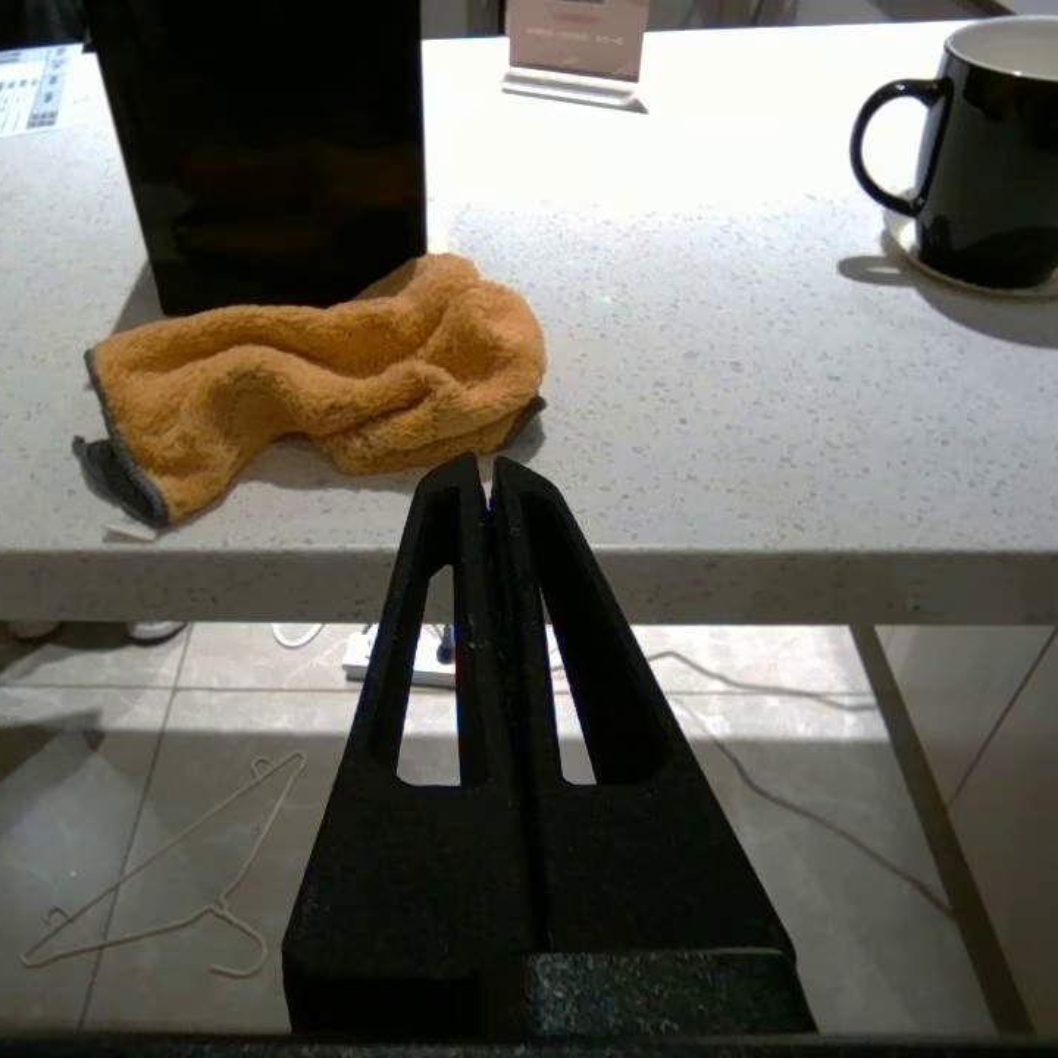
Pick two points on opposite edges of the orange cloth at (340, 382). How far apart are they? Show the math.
True span ≈ 18.4 cm
Edges: (76, 447), (541, 333)
Apparent span = √((541 − 76)² + (447 − 333)²) = 479 px
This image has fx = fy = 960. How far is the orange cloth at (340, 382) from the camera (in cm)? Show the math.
Depth = focal length × true span / apparent span = 960 × 18.4 / 479 = 36.9 cm
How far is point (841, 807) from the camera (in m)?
1.159
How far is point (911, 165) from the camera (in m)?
0.560
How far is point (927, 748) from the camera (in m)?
1.181
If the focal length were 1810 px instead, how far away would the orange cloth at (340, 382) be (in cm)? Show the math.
Depth = focal length × true span / apparent span = 1810 × 18.4 / 479 = 69.5 cm
